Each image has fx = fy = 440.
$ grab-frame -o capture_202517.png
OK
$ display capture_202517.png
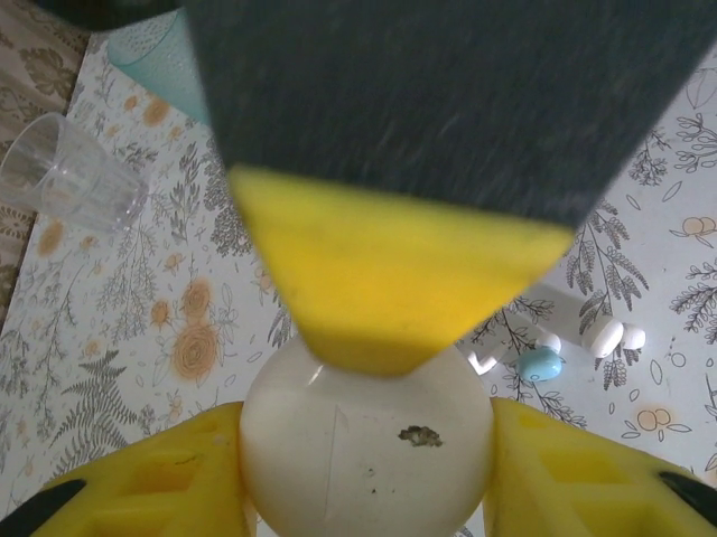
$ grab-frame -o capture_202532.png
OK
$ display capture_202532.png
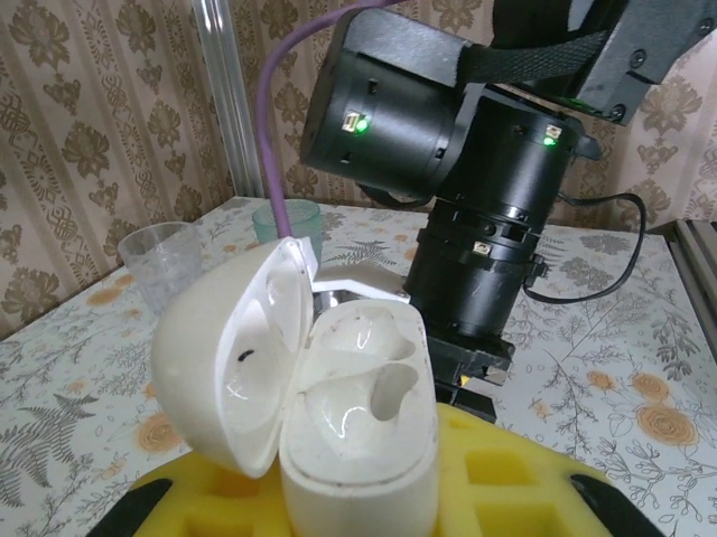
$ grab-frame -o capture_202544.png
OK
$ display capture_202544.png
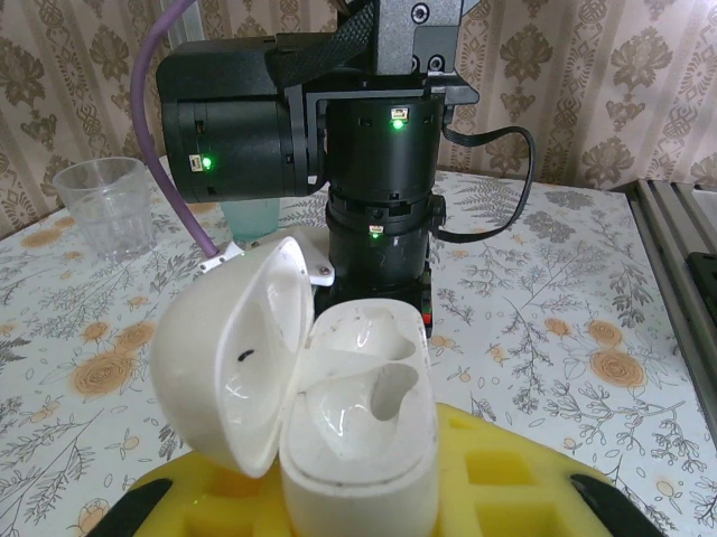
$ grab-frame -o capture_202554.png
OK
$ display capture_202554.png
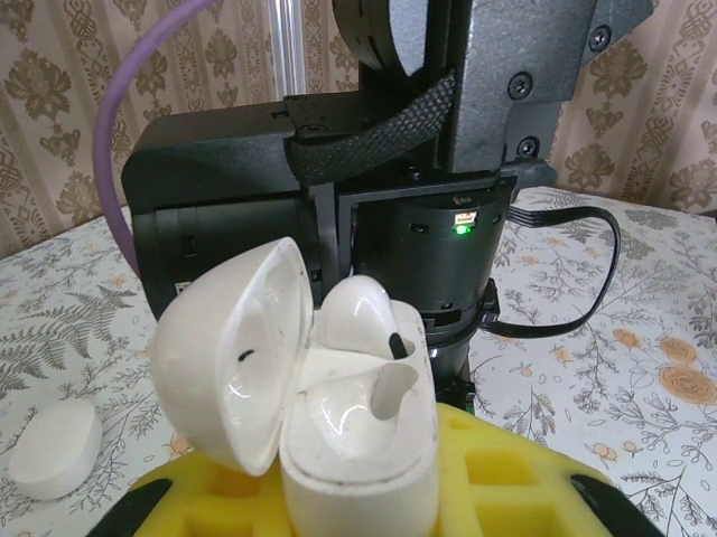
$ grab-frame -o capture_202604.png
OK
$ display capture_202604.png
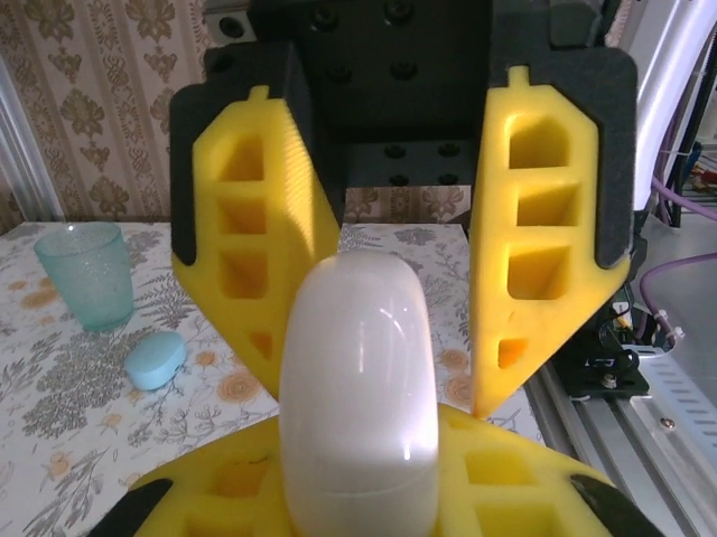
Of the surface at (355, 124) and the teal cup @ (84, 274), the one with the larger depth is the teal cup @ (84, 274).
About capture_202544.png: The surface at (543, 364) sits 34.2 cm from the camera.
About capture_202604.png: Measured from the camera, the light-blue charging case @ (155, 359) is 38.7 cm away.
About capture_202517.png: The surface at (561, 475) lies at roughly 6.7 cm from the camera.
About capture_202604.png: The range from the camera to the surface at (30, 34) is 61.4 cm.
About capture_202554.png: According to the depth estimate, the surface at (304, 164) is 11.8 cm from the camera.
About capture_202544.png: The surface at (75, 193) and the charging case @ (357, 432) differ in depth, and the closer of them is the charging case @ (357, 432).
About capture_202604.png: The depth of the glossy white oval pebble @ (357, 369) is 5.4 cm.
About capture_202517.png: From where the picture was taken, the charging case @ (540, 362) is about 21.7 cm away.
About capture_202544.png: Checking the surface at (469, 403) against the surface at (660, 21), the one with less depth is the surface at (469, 403).
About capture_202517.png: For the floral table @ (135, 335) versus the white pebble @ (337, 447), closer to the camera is the white pebble.
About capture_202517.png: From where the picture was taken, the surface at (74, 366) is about 38.3 cm away.
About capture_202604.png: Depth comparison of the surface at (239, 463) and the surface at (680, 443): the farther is the surface at (680, 443).
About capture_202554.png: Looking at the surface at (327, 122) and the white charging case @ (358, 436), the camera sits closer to the white charging case @ (358, 436).
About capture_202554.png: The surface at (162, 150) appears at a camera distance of 11.5 cm.
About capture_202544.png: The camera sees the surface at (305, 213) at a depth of 55.1 cm.
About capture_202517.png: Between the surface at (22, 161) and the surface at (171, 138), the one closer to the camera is the surface at (22, 161).
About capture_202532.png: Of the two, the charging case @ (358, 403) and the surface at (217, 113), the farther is the surface at (217, 113).
